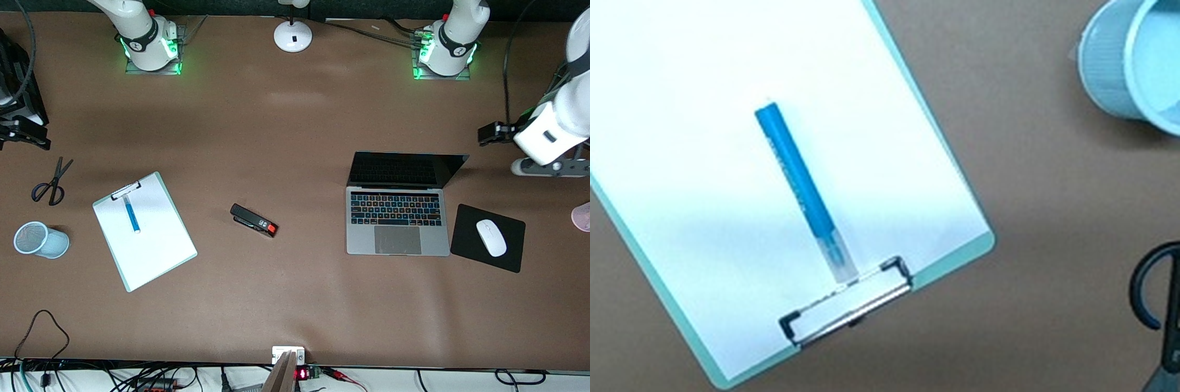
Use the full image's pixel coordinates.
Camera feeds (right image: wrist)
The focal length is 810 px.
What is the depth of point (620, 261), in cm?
55.4
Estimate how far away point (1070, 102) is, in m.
0.533
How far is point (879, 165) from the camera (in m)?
0.539
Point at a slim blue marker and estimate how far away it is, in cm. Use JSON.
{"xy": [803, 190], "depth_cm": 53.1}
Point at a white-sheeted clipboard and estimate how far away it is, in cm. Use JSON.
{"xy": [650, 80], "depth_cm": 52.7}
